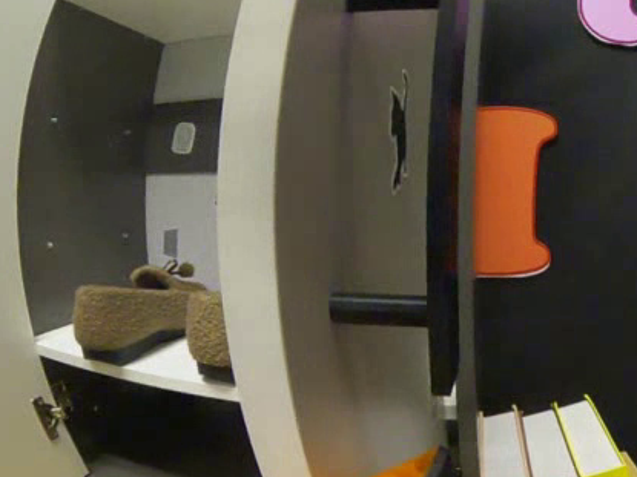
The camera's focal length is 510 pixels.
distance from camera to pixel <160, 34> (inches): 28
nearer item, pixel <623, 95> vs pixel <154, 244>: pixel <623, 95>
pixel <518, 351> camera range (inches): 27
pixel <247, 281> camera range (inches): 4
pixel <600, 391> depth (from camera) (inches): 25
